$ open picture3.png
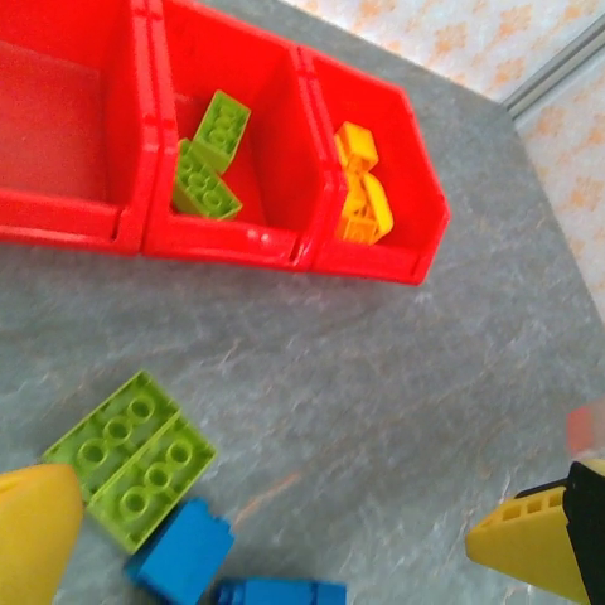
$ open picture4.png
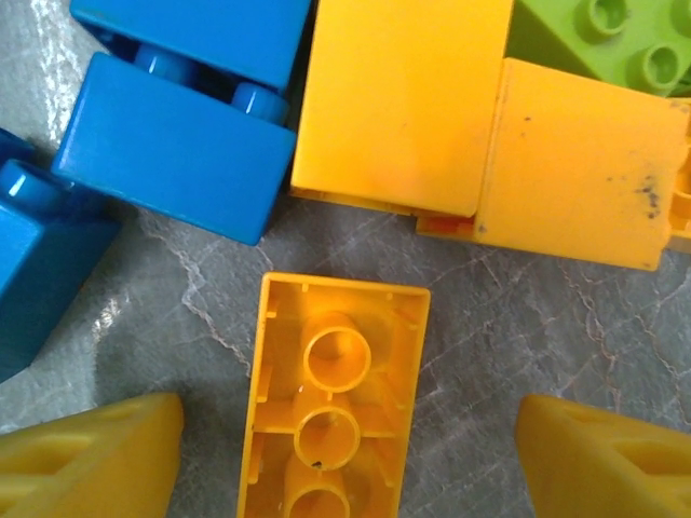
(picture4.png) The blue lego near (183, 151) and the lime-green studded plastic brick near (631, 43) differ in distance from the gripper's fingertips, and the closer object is the blue lego.
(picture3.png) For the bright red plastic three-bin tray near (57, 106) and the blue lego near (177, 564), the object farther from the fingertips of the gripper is the bright red plastic three-bin tray.
